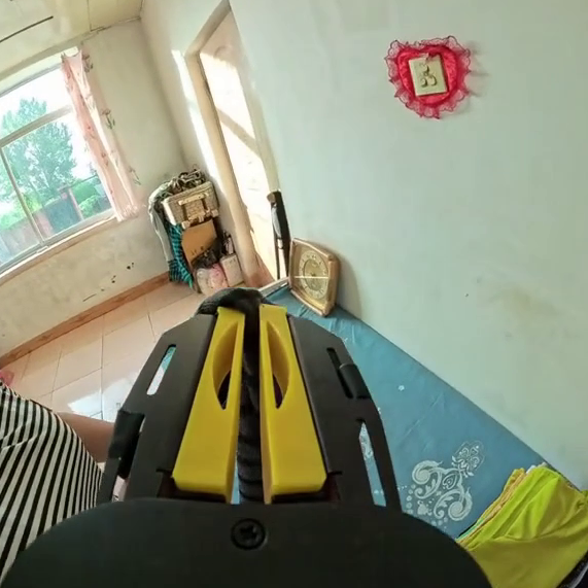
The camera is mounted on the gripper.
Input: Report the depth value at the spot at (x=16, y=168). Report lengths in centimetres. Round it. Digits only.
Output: 229
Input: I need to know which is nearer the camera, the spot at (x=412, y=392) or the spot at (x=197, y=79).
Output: spot at (x=412, y=392)
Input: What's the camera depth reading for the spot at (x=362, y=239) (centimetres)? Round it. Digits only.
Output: 125
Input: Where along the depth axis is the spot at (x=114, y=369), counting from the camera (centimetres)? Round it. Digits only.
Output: 232
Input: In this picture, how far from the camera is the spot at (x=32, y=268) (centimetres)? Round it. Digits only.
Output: 262
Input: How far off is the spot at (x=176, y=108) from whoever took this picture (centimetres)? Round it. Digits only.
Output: 263
